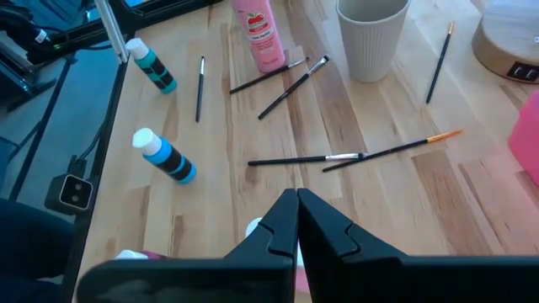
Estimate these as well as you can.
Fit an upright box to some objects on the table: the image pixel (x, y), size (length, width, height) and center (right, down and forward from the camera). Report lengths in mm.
1. blue paint bottle: [157, 150]; [30, 30, 99]; [-129, 12, 354] mm

